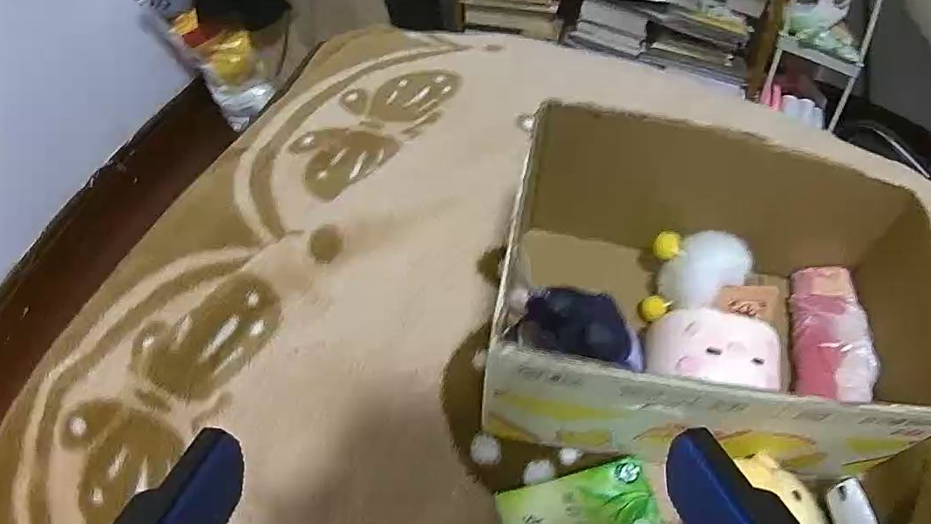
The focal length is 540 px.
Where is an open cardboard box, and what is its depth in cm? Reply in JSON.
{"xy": [725, 202], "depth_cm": 28.5}
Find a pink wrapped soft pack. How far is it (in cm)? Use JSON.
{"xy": [834, 342], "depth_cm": 26.4}
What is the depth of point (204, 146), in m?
1.197
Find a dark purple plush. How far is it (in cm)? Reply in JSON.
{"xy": [581, 324], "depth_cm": 19.7}
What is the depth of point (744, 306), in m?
0.271
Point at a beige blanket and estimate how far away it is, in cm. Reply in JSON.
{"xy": [377, 342], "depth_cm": 31.3}
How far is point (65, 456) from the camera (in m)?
0.268
